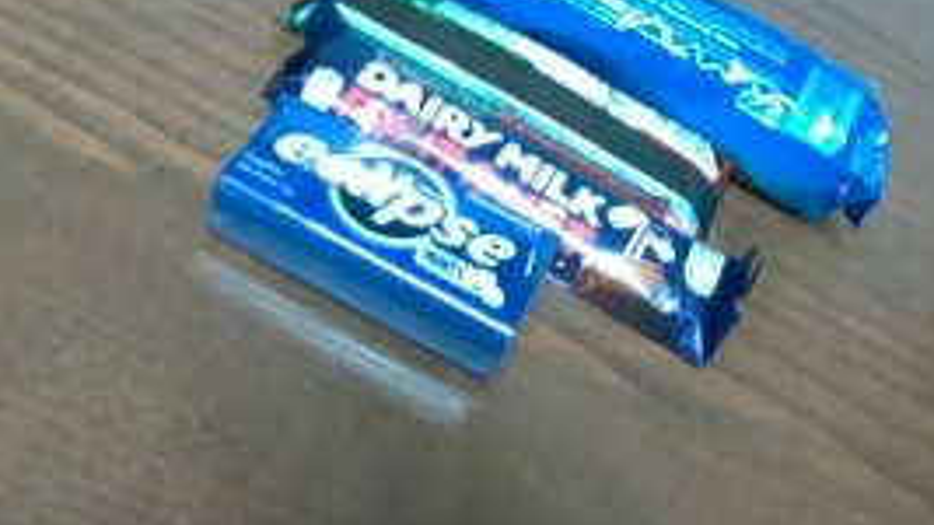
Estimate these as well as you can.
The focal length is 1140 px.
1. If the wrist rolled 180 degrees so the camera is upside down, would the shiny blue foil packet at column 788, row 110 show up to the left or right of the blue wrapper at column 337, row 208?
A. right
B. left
B. left
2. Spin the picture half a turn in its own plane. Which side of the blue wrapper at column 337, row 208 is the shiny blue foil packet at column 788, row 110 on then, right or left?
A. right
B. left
B. left
